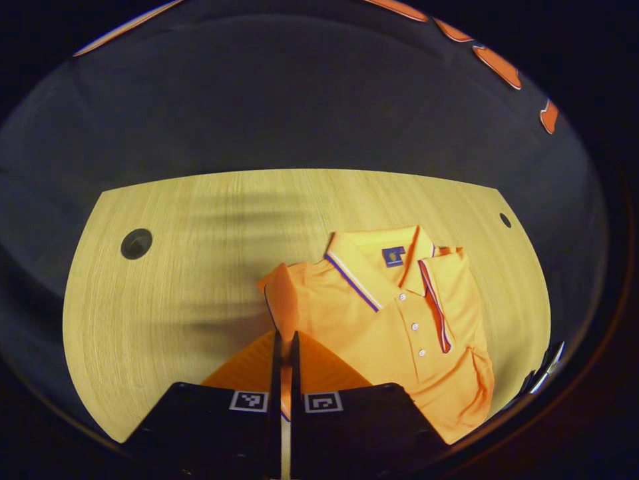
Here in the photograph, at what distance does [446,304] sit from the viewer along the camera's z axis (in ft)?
0.885

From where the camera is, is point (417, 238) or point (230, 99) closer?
point (230, 99)

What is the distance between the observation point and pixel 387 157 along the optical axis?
1.293 ft

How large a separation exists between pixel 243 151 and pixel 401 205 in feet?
1.030

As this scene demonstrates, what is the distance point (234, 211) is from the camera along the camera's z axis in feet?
1.024

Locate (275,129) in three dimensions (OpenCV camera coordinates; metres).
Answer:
(-0.062, -0.203, 0.294)

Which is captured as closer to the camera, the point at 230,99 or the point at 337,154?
the point at 230,99

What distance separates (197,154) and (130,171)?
150 millimetres

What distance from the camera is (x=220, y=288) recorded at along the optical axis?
23.7 centimetres

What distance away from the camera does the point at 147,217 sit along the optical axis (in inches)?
10.74

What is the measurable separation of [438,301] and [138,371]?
423 mm

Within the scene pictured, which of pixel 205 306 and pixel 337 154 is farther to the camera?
pixel 337 154

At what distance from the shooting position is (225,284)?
24.2cm

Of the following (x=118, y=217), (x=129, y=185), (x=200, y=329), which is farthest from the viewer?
(x=129, y=185)

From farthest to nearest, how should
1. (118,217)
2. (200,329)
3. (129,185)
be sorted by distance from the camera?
1. (129,185)
2. (118,217)
3. (200,329)

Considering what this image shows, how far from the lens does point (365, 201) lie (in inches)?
15.01

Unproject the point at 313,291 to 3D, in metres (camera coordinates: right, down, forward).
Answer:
(-0.006, 0.072, 0.255)

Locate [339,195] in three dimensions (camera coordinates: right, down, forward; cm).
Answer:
(3.8, -9.2, 37.8)

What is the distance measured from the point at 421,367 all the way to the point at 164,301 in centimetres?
35.4

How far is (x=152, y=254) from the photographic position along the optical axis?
23.9 centimetres

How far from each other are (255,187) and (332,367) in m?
0.340

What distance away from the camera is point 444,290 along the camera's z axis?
0.931 ft

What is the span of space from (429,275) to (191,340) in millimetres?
338
